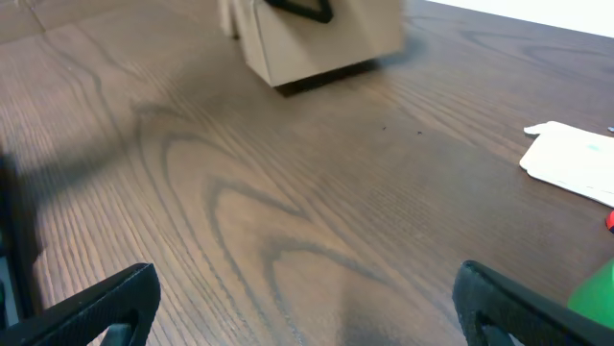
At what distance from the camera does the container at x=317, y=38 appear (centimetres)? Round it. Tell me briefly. From the lens, the container at x=317, y=38 is about 36 centimetres away.
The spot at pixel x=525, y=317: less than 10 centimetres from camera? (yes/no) Yes
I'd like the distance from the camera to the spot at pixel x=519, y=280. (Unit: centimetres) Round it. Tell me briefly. The estimated depth of the spot at pixel x=519, y=280 from the camera is 22 centimetres.
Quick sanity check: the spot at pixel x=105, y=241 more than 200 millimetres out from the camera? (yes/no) Yes
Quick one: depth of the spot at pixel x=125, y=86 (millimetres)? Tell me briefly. The spot at pixel x=125, y=86 has a depth from the camera of 476 millimetres.
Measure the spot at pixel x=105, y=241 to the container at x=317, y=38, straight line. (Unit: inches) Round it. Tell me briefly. The straight-line distance between the spot at pixel x=105, y=241 and the container at x=317, y=38 is 12 inches.
